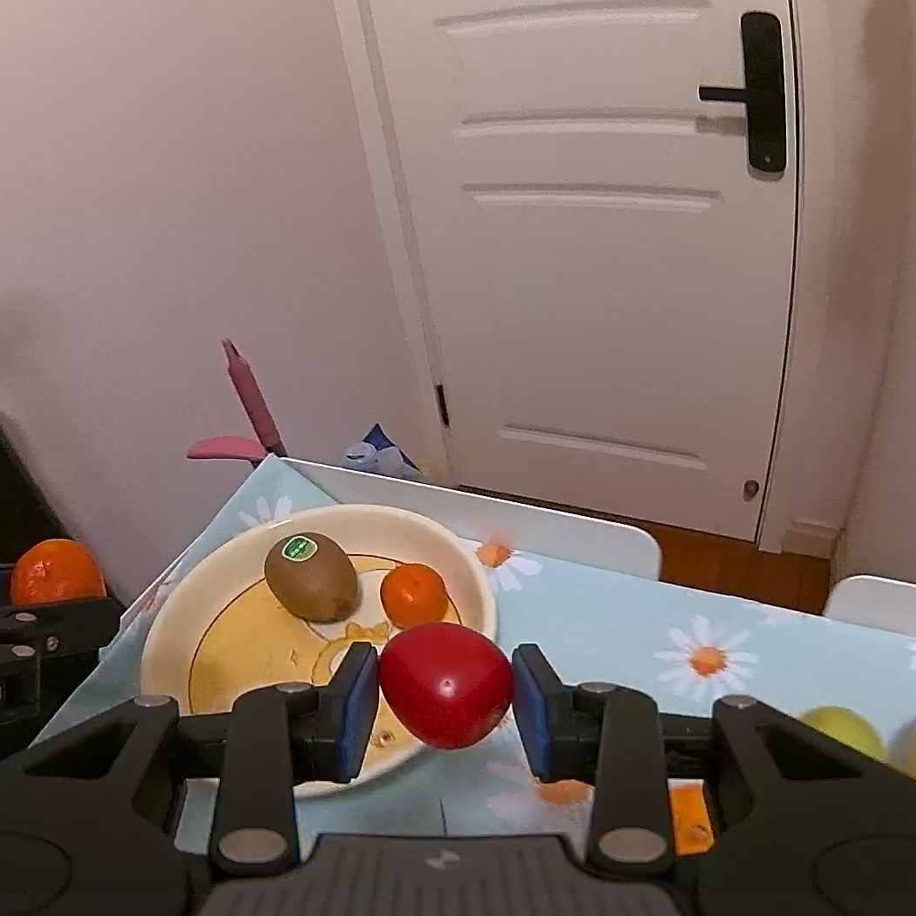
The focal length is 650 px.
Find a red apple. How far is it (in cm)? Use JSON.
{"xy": [447, 686], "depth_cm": 12.8}
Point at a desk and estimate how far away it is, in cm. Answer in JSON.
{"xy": [605, 615], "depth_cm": 35.7}
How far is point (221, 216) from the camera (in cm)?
91.0
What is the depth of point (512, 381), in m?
1.409
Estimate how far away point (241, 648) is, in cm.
37.2
